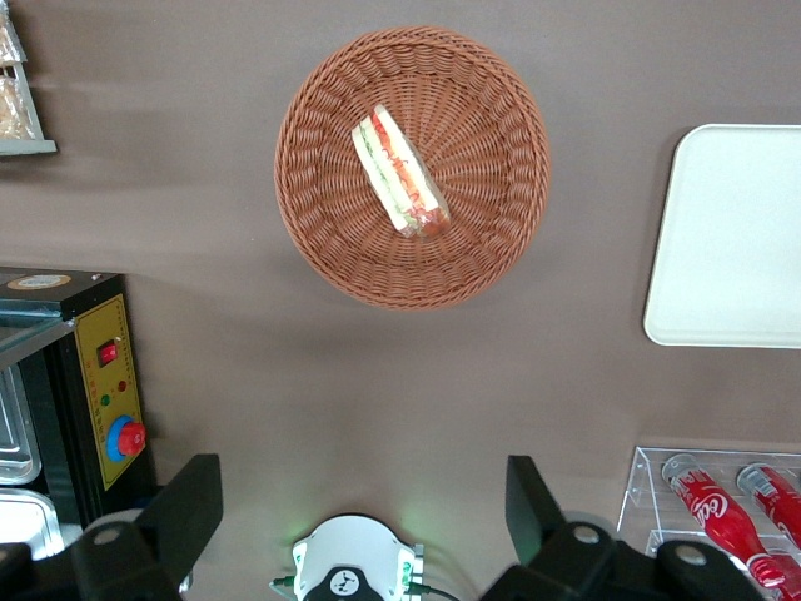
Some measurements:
> Please state where the sandwich is relative to the camera as three numbers (x, y, z) in centimeters, using axes x right, y up, z backward.
[-0.5, 13.1, -47.3]
